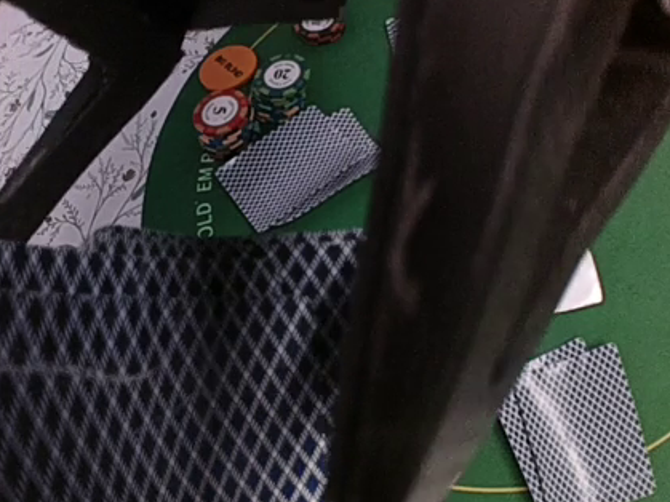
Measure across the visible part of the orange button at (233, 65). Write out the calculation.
Physical span ≈ 4.8 cm
Edges: (201, 77), (257, 58)
Apparent span = √((257 - 201)² + (77 - 58)²) = 59 px
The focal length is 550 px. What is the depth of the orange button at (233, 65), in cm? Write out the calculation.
Distance = focal length × physical span / apparent span = 550 × 4.8 / 59 = 44.7 cm
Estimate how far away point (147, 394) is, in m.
0.060
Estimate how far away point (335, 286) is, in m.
0.081
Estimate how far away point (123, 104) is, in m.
0.125
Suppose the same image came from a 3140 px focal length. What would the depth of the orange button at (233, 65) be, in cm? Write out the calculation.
Distance = focal length × physical span / apparent span = 3140 × 4.8 / 59 = 255.5 cm
